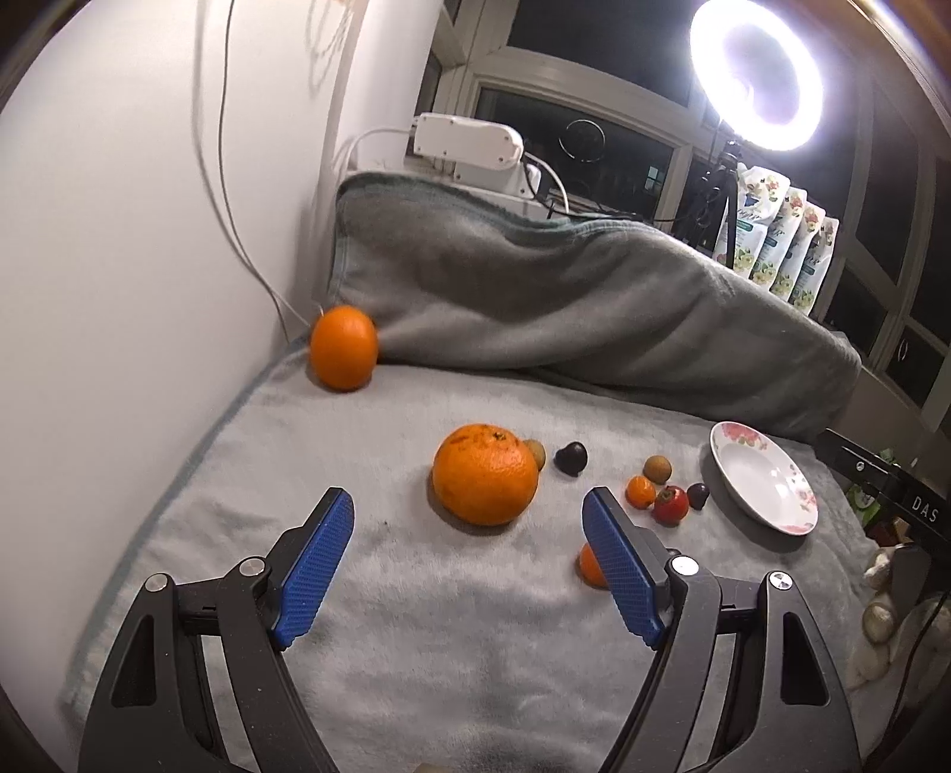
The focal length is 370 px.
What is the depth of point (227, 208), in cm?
20.7
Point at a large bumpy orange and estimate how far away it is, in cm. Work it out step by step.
Pixel: (483, 471)
Opposite edges: (434, 458), (535, 491)
Apparent size = √((535 − 434)² + (491 − 458)²) = 106 px
Physical size ≈ 6.9 cm
Depth = focal length × physical size / apparent size = 370 × 6.9 / 106 = 24.1 cm
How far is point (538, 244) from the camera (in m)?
0.318
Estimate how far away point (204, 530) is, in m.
0.173
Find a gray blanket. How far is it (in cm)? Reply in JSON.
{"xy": [460, 283], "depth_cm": 36.2}
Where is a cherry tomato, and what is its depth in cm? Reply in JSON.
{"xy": [671, 505], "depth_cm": 25.4}
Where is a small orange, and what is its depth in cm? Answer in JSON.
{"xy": [345, 347], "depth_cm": 30.1}
